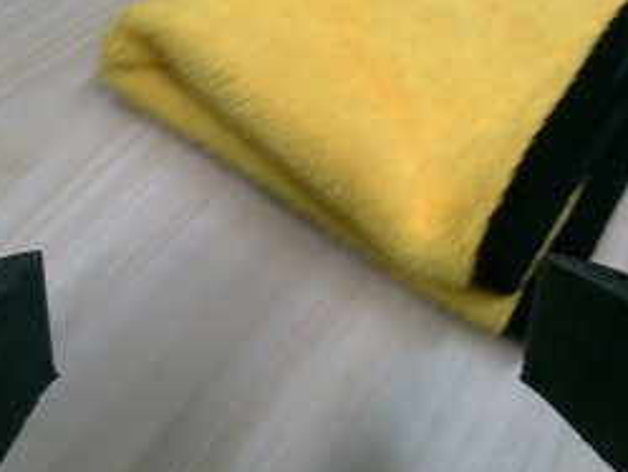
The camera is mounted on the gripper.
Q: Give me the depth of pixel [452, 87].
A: Around 18.4 cm.
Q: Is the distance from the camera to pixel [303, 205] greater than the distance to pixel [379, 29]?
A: No.
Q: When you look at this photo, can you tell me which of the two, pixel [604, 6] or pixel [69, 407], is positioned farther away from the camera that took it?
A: Pixel [604, 6].
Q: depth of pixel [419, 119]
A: Around 17.2 cm.
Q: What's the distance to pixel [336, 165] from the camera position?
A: Around 15.9 cm.
